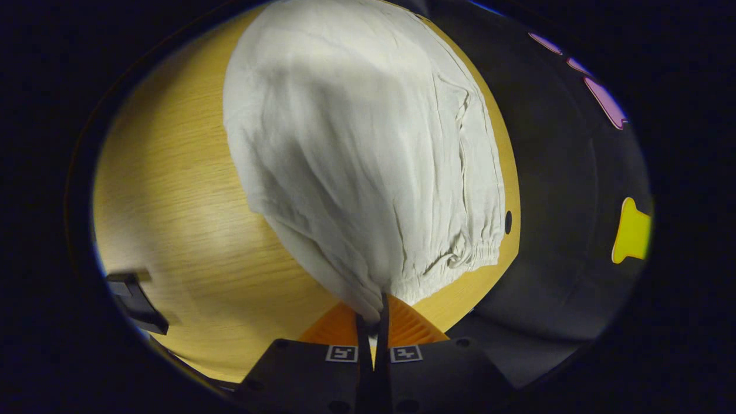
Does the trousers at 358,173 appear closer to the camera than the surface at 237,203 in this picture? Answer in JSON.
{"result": false}
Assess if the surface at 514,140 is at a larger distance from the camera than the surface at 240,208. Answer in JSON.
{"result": true}
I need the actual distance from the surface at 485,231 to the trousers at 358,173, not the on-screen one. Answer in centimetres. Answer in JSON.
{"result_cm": 21.0}
